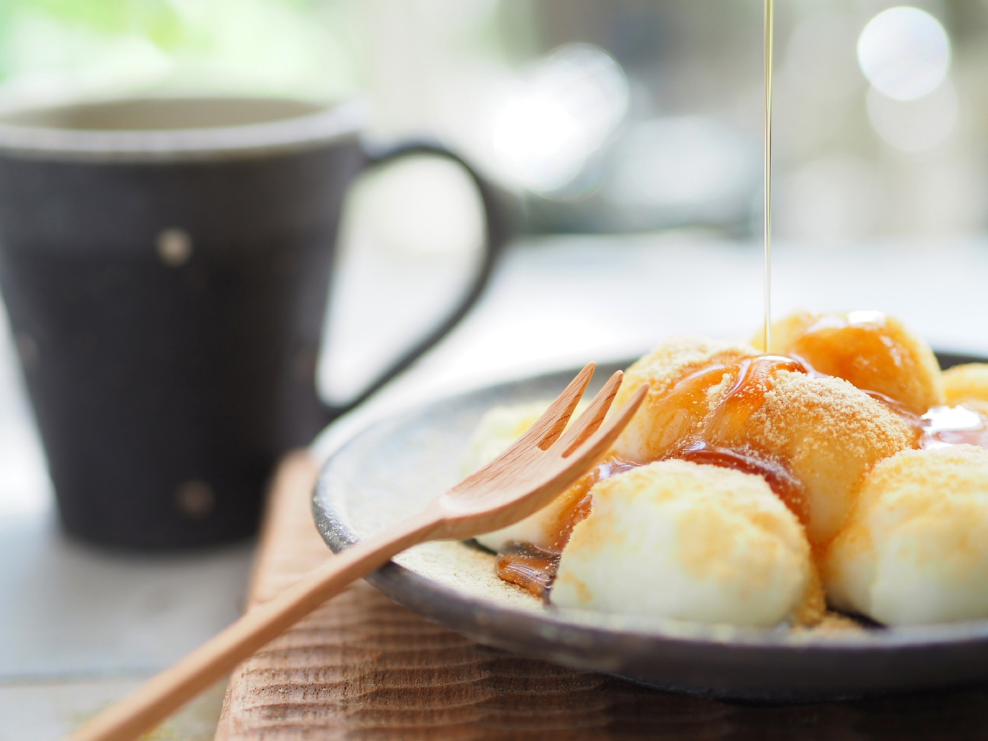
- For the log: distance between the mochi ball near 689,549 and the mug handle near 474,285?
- ~13.2 cm
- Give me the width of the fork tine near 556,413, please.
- ~0.3 cm
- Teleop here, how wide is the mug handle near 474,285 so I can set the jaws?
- ~3.3 cm
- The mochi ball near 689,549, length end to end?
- ~3.0 cm
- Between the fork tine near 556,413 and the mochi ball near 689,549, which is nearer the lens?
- The mochi ball
